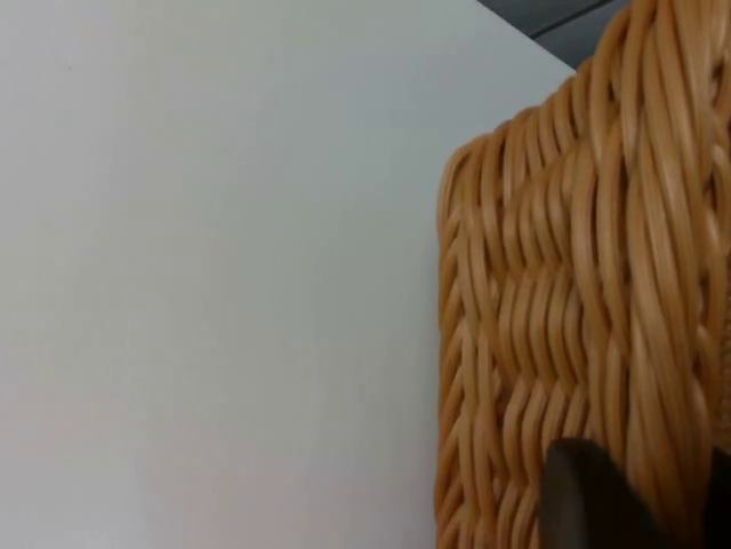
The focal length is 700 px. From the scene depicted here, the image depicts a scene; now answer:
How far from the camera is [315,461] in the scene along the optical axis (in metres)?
0.20

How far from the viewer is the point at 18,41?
0.17 meters

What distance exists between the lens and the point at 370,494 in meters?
0.21

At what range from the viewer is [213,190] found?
0.20 metres

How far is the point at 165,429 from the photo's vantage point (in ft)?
0.59

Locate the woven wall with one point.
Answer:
(572, 286)

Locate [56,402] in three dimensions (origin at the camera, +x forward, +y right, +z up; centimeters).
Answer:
(16.7, -7.4, -2.7)

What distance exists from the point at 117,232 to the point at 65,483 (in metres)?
0.06

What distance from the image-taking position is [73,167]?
17.7 centimetres

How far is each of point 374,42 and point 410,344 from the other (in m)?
0.10

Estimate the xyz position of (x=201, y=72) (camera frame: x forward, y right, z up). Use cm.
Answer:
(20.2, -4.8, 6.1)

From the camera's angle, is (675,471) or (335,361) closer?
(675,471)

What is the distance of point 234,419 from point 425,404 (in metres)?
0.07

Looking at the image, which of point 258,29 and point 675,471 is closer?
point 675,471

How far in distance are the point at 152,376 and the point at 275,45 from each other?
0.356ft

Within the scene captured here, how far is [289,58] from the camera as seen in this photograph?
0.724 feet

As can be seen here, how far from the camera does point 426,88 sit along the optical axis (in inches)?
10.03
